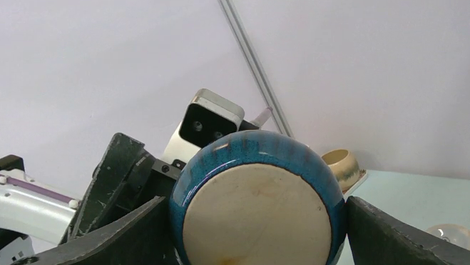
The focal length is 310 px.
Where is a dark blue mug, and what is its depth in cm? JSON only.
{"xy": [259, 230], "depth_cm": 12.0}
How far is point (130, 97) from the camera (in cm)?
82.8
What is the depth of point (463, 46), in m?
0.500
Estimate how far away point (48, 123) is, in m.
0.743
